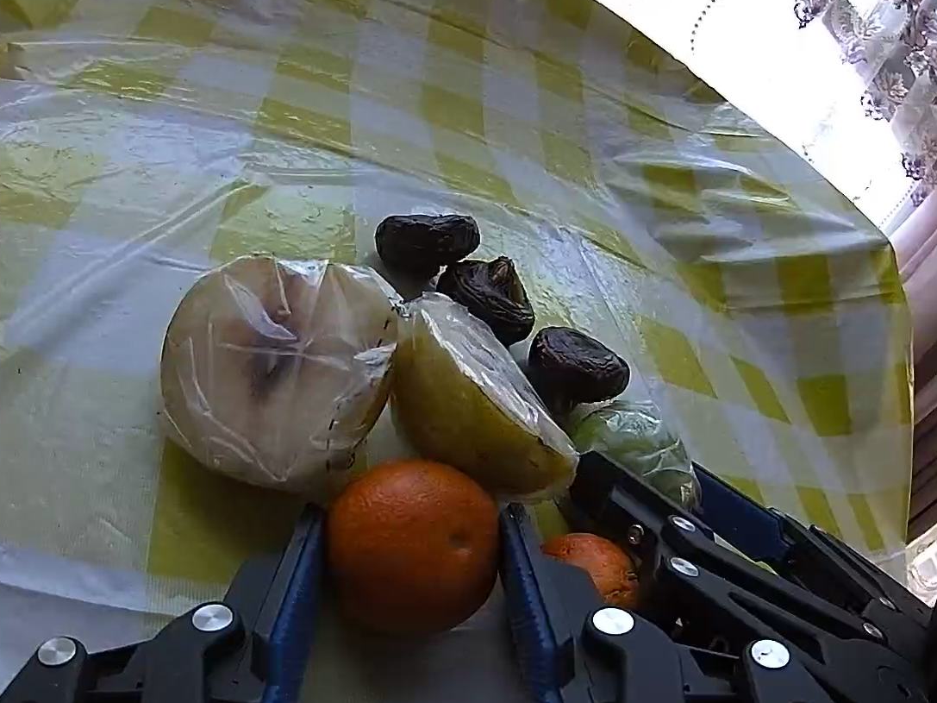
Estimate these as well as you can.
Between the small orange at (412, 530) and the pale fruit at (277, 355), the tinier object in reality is the small orange.
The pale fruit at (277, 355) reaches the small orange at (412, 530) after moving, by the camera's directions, 32 mm right, 37 mm down and 19 mm back.
